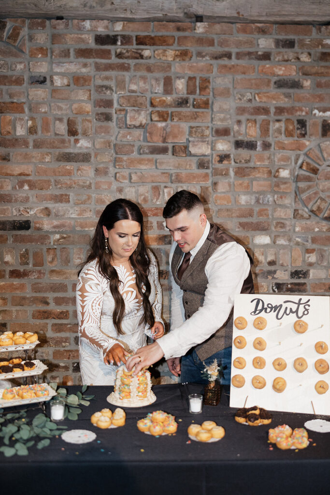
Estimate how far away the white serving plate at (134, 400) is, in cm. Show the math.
Edge pixels: (106, 400), (156, 398)
Actual span ~ 19.9 cm
Apparent span = sqrt((156 - 106)**2 + (400 - 398)**2) = 50 px
Focal length ~ 420 px
Depth = focal length * actual span / apparent span = 420 * 19.9 / 50 = 167.2 cm
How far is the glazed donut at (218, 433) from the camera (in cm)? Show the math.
Edge pixels: (211, 432), (225, 432)
Actual span ~ 4.8 cm
Apparent span = 225 - 211 = 14 px
Depth = focal length * actual span / apparent span = 420 * 4.8 / 14 = 144.0 cm
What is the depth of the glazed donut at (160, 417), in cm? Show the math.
Edge pixels: (151, 414), (167, 414)
Actual span ~ 5.8 cm
Apparent span = 167 - 151 = 16 px
Depth = focal length * actual span / apparent span = 420 * 5.8 / 16 = 152.2 cm
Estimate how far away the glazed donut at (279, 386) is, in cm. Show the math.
Edge pixels: (279, 376), (279, 393)
Actual span ~ 6.3 cm
Apparent span = 393 - 376 = 17 px
Depth = focal length * actual span / apparent span = 420 * 6.3 / 17 = 155.6 cm
